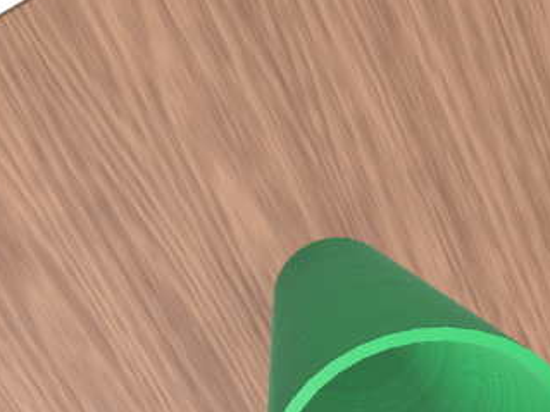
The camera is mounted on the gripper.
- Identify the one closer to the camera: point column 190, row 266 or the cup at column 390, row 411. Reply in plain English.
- It looks like the cup at column 390, row 411 is nearer.
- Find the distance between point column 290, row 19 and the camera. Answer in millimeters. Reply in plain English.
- The depth is 217 mm.
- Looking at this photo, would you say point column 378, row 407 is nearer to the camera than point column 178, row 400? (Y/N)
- Y
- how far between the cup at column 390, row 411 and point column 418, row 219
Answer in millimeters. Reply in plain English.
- Close to 75 mm.
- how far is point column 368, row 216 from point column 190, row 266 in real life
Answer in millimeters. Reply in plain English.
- It comes to 72 mm.
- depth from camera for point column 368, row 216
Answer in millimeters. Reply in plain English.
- The depth is 234 mm.
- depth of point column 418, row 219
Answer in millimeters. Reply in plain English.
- Depth: 236 mm.
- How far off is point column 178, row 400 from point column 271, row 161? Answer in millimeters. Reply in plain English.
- Around 108 mm, point to point.
